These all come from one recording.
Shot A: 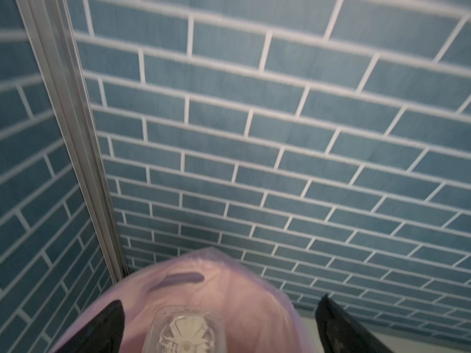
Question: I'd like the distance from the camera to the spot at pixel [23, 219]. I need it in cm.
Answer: I'd estimate 23.8 centimeters.

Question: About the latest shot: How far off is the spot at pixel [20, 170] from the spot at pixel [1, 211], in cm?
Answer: 5.0 centimeters

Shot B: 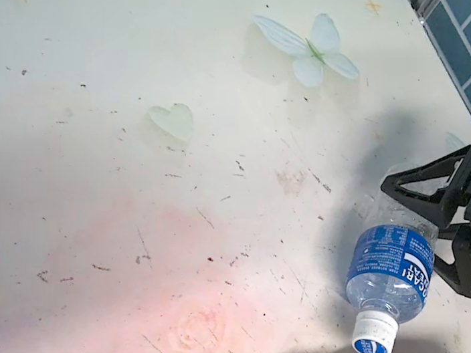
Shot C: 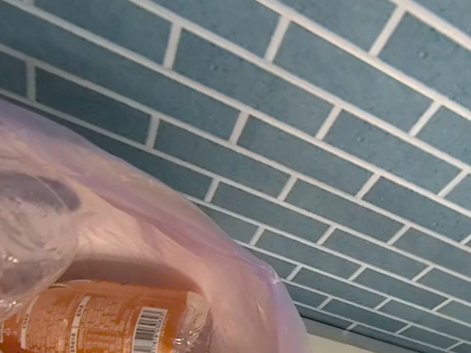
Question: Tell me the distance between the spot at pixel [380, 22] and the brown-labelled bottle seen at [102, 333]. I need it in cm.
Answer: roughly 24.3 centimeters

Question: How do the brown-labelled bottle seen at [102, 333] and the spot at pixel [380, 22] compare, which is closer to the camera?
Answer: It looks like the brown-labelled bottle seen at [102, 333] is nearer.

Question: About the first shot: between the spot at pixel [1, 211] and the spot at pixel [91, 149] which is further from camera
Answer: The spot at pixel [91, 149] is further.

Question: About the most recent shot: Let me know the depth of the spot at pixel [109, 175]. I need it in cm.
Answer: Roughly 23.3 centimeters from the viewpoint.

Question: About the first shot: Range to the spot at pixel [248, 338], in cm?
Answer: 29.4 centimeters, roughly.

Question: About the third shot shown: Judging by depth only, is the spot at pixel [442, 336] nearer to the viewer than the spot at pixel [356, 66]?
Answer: nope

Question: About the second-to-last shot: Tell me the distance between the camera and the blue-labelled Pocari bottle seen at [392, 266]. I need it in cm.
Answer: Approximately 30.8 centimeters.

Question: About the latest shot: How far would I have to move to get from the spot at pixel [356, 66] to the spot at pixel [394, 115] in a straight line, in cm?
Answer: roughly 4.9 centimeters

